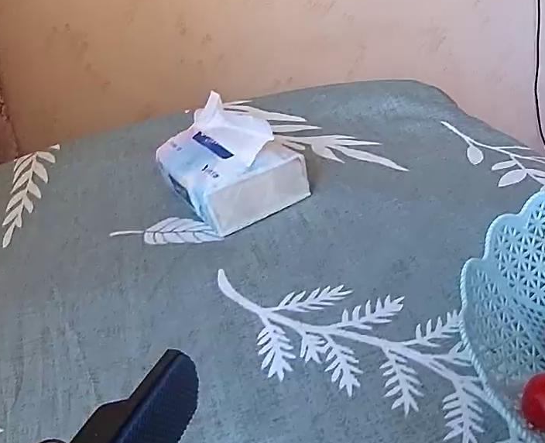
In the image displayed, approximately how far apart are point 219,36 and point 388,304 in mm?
969

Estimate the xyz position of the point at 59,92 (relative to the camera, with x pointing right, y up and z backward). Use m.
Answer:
(-0.544, 0.308, -1.078)

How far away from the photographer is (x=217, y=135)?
0.419 metres

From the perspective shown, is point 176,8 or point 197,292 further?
point 176,8

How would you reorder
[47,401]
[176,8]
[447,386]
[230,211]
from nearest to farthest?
[447,386] → [47,401] → [230,211] → [176,8]

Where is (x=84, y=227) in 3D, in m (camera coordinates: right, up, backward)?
(-0.181, -0.006, -0.431)

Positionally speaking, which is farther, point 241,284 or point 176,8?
point 176,8

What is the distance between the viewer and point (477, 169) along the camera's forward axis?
1.333ft

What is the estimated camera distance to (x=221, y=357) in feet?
0.915

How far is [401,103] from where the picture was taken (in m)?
0.537

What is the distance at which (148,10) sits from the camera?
3.396ft

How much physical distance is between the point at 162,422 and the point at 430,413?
6.62 inches

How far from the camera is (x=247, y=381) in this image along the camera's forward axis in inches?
10.24

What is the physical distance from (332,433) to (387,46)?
1.148m

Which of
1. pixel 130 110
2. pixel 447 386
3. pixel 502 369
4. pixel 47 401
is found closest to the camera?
pixel 502 369

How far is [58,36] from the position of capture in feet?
3.333

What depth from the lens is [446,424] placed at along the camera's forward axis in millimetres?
210

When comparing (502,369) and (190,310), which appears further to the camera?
(190,310)

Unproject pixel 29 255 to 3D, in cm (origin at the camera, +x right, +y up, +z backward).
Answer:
(-23.1, -3.1, -40.6)

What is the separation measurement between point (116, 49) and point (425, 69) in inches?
32.39

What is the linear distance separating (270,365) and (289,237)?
0.400 feet

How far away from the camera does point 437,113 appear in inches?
20.34

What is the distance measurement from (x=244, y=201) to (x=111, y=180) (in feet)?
0.611
